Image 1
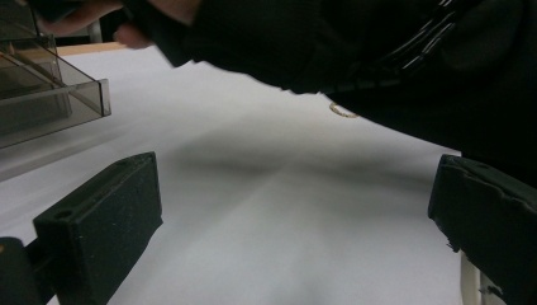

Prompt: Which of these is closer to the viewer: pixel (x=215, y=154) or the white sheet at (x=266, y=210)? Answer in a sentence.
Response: The white sheet at (x=266, y=210) is in front.

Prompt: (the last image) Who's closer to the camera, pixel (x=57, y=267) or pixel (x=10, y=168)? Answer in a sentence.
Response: Pixel (x=57, y=267) is nearer the lens.

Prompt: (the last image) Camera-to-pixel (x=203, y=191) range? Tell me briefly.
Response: Roughly 215 millimeters from the viewpoint.

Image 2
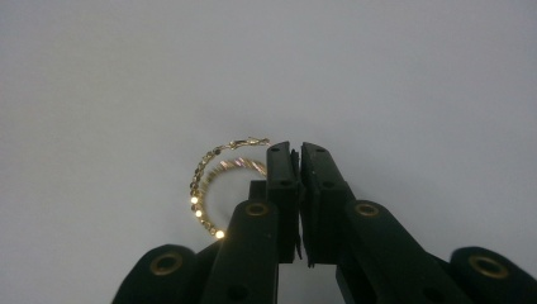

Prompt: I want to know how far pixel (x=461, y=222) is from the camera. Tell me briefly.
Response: Somewhere near 135 millimeters.

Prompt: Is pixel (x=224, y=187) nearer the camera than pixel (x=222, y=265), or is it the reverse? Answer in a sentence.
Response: That would be pixel (x=222, y=265).

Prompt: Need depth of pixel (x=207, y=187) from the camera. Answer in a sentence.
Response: The depth is 147 millimeters.

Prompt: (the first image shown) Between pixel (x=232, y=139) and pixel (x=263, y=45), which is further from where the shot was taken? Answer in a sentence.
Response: Pixel (x=232, y=139) is farther.

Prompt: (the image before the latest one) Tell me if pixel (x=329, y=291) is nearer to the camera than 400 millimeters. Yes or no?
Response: Yes.

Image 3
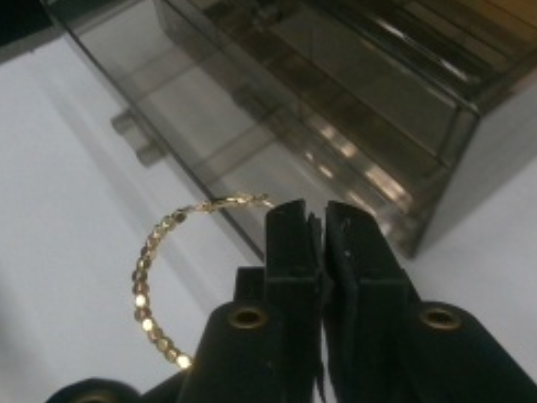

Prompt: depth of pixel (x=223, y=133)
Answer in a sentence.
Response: The camera is 288 millimeters from pixel (x=223, y=133).

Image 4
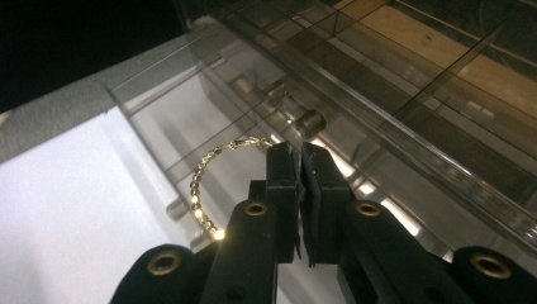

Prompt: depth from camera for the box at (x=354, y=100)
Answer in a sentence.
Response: The depth is 117 millimeters.

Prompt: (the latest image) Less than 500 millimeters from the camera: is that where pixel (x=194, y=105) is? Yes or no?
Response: Yes.

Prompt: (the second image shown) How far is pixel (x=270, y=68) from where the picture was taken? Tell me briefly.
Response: 189 millimeters, roughly.

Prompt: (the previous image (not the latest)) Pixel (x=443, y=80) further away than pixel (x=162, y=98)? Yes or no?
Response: No.

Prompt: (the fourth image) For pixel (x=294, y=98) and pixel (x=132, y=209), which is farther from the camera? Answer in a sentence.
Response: Pixel (x=132, y=209) lies farther out.

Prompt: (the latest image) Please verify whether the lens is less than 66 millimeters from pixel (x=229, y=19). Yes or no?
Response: No.

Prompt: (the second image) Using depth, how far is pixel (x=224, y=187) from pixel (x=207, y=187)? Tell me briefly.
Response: Close to 10 millimeters.

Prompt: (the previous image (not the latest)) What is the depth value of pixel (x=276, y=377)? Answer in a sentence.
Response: I'd estimate 61 millimeters.

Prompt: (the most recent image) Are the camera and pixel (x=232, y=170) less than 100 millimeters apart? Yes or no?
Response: No.

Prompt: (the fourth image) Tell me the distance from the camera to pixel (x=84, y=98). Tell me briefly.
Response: About 980 millimeters.

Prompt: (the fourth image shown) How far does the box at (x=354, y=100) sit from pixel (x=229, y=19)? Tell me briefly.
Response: Straight line: 85 millimeters.

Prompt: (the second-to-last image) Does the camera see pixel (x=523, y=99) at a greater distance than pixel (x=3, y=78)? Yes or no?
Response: No.

